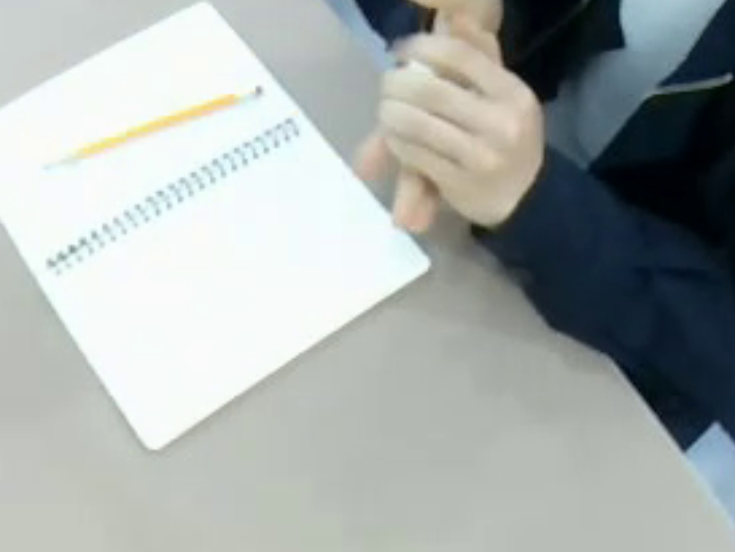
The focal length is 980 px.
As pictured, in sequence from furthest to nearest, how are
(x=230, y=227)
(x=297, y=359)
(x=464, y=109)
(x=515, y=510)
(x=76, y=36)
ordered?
(x=76, y=36) > (x=230, y=227) > (x=297, y=359) > (x=515, y=510) > (x=464, y=109)

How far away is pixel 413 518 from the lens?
548mm

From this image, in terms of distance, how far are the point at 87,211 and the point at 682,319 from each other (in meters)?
0.384

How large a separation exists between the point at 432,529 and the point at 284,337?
5.77 inches

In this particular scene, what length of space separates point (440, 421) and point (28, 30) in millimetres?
429

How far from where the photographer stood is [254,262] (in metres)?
0.618

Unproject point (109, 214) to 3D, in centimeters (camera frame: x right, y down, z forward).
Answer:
(-16.9, -4.3, 63.2)

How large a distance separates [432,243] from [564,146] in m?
0.198

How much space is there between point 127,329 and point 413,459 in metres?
0.192

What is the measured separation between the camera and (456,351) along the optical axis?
596mm

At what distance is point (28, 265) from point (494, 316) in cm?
30.1

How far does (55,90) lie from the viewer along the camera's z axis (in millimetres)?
679

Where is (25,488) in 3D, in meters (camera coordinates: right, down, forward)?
(-0.203, 0.120, 0.547)

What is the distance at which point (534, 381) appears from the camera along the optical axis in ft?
1.934

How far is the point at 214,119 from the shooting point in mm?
669

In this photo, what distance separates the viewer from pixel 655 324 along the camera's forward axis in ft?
1.875

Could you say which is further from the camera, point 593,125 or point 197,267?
point 593,125

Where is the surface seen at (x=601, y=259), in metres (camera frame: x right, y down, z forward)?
(0.136, -0.011, 0.563)

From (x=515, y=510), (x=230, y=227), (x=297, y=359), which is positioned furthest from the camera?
(x=230, y=227)

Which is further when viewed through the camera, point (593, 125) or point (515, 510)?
point (593, 125)

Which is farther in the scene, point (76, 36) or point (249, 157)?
point (76, 36)

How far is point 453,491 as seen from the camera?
55.6 cm

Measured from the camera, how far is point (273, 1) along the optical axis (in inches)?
28.47
